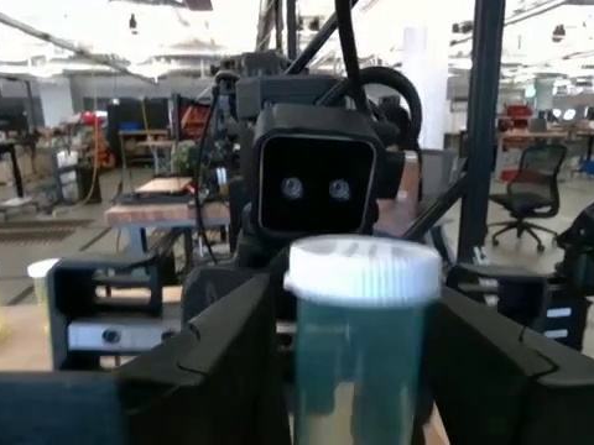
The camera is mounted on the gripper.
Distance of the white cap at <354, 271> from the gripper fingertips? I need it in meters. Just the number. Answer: 0.031
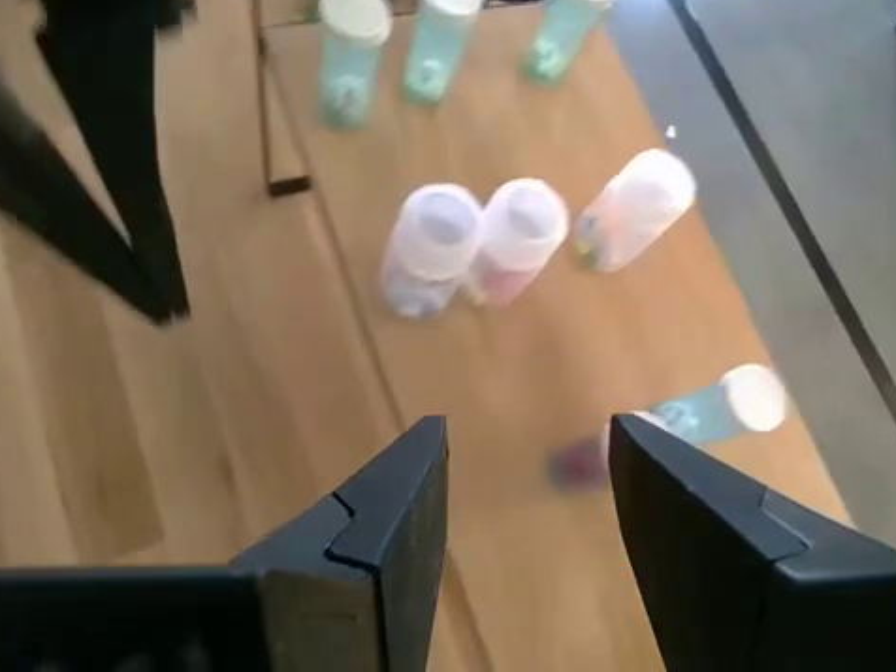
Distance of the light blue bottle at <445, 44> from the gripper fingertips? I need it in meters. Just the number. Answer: 0.220
